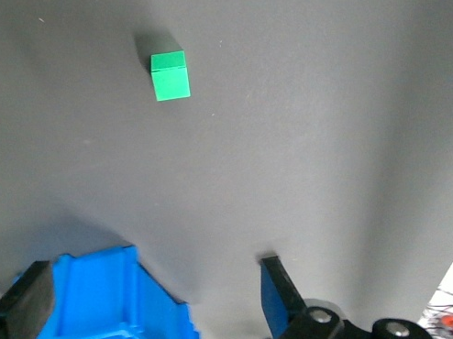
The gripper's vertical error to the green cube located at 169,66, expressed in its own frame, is 126 mm up.
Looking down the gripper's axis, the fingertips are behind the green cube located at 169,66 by 197 mm.
